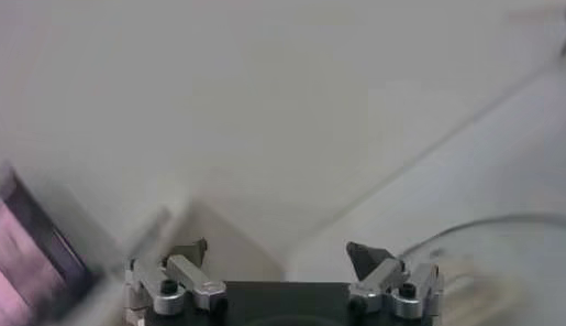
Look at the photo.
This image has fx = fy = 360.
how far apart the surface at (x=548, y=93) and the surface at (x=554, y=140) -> 10.1 centimetres
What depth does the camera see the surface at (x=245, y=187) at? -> 63.4 centimetres
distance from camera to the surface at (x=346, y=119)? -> 58.8 centimetres
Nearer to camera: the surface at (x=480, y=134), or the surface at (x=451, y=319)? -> the surface at (x=451, y=319)
